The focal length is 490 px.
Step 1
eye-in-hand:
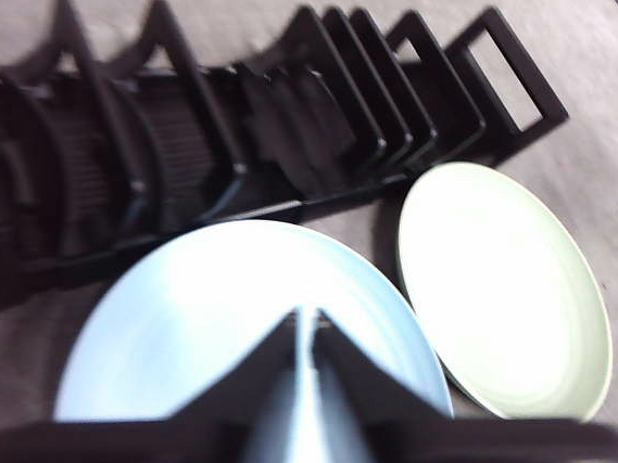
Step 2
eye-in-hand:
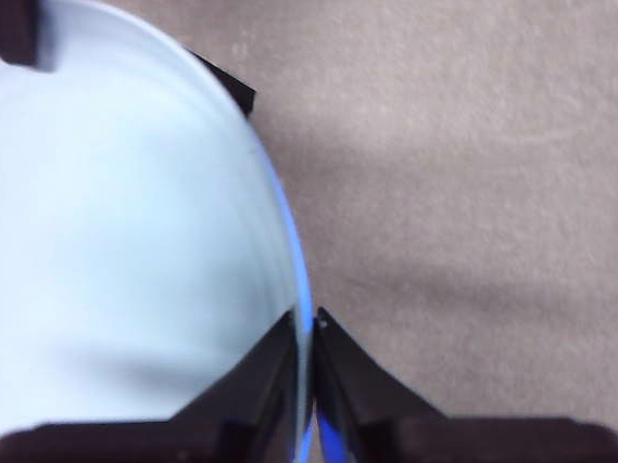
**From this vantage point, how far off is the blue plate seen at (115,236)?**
~17.0 cm

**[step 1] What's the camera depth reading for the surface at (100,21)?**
~32.0 cm

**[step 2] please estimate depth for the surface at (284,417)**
~9.7 cm

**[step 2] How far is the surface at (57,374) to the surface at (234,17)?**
~32.1 cm

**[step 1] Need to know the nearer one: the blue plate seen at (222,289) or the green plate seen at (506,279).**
the blue plate

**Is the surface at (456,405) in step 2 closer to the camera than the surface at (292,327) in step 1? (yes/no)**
no

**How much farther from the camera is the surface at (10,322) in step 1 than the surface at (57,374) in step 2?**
5.0 cm

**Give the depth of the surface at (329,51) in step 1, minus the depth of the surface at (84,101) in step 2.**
13.6 cm

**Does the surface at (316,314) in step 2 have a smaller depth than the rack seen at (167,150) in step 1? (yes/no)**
yes

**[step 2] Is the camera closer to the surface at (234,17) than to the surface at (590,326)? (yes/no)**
no

